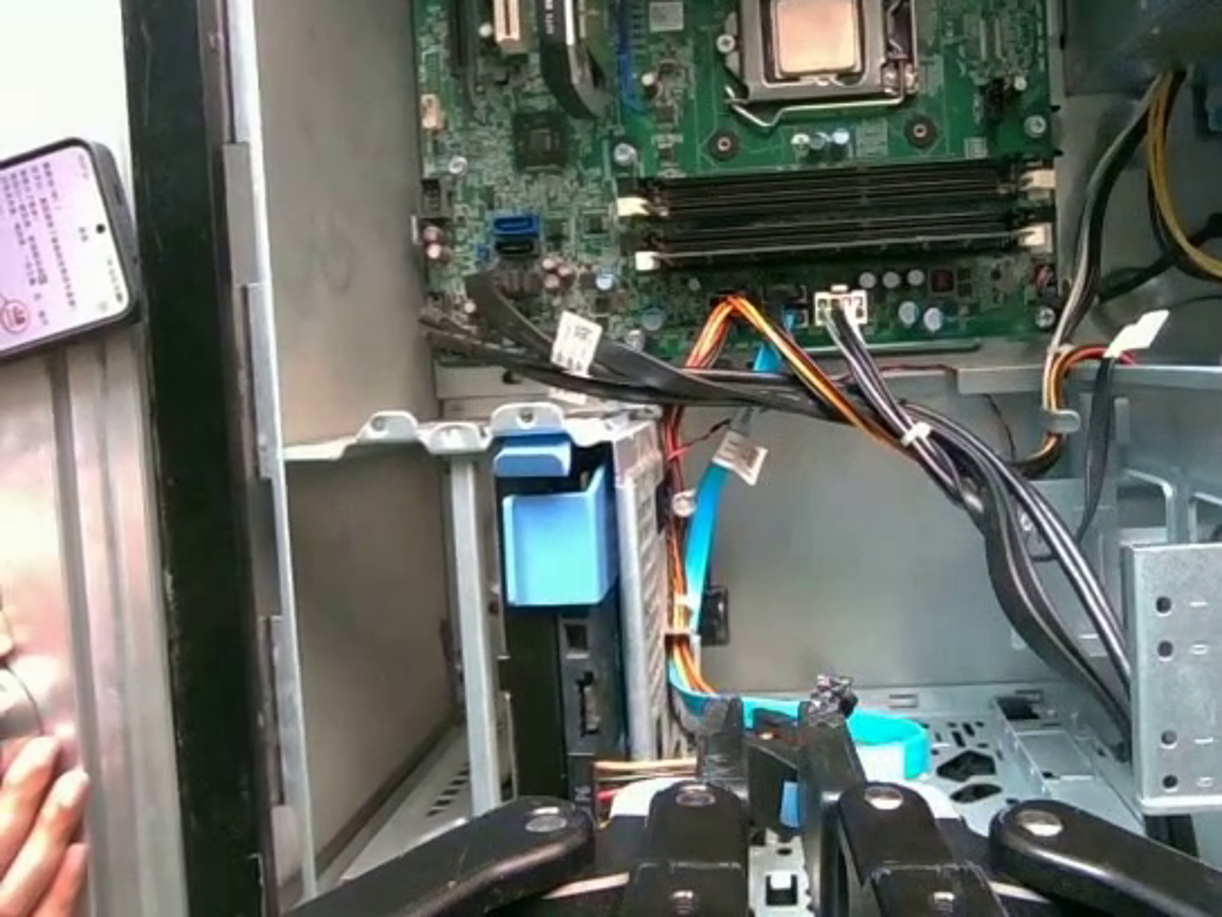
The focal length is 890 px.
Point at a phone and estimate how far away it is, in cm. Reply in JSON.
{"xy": [57, 243], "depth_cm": 36.4}
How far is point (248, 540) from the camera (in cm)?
19.9
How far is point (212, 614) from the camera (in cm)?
19.6
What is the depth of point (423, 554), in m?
0.34
